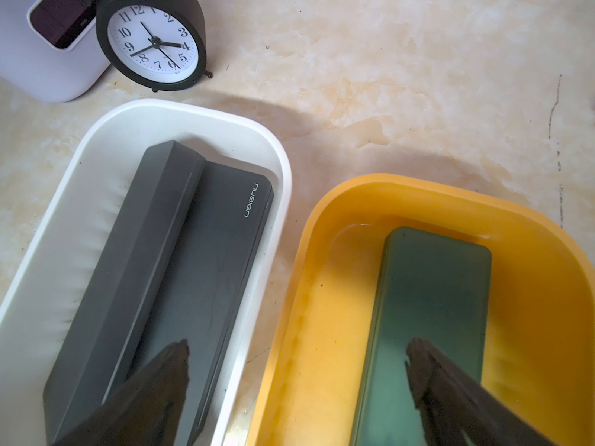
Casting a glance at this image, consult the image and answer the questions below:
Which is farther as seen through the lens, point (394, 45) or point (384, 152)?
point (394, 45)

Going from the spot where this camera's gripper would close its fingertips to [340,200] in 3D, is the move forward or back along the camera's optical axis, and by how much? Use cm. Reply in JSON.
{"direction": "forward", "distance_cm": 7.0}

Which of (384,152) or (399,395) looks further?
(384,152)

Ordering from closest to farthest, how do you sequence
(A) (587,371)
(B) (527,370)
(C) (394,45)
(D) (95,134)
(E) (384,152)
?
1. (A) (587,371)
2. (B) (527,370)
3. (D) (95,134)
4. (E) (384,152)
5. (C) (394,45)

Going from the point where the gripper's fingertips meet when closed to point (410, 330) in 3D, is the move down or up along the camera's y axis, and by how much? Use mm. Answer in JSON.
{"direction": "down", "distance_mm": 19}

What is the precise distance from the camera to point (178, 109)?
7.21 inches

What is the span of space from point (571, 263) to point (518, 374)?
75mm

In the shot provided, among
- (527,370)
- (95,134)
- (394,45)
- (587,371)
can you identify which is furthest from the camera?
(394,45)

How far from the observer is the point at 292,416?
0.19 m

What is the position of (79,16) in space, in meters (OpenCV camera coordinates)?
(-0.205, -0.181, 0.230)

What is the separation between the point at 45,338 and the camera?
0.594 feet

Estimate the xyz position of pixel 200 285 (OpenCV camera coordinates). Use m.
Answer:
(-0.074, 0.044, 0.190)

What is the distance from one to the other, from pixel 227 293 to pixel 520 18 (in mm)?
377

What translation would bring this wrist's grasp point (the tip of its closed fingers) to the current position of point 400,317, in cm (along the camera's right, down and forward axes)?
(7.1, 1.1, 7.8)

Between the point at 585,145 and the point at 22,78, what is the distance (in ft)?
1.71

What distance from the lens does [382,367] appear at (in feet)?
0.55

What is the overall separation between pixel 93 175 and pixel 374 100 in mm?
253

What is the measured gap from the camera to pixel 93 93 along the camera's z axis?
0.28m

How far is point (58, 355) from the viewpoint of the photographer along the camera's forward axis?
0.19 m

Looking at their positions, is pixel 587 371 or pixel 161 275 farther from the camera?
pixel 161 275

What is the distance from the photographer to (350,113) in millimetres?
245

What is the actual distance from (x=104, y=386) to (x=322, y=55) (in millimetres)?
319

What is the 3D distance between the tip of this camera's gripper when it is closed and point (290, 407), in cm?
12.3

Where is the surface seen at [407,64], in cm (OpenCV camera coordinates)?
(11.1, -15.0, 25.2)

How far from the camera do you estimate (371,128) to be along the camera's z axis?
240mm

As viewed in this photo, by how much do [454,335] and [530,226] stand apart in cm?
7.8

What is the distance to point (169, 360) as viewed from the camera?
0.282ft
